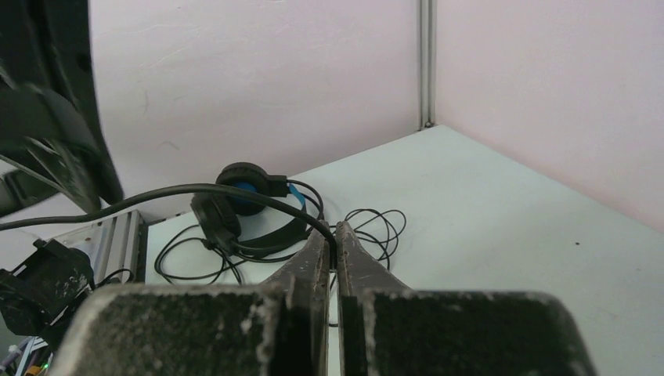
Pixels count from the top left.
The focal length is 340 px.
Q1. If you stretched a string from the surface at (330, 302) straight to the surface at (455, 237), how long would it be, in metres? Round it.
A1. 0.46 m

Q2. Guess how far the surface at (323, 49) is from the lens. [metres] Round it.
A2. 0.71 m

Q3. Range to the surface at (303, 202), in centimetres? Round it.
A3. 58 cm

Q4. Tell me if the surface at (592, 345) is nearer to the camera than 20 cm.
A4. no

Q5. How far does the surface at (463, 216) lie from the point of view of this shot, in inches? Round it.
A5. 22 in

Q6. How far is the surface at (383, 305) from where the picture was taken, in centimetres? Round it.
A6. 3 cm

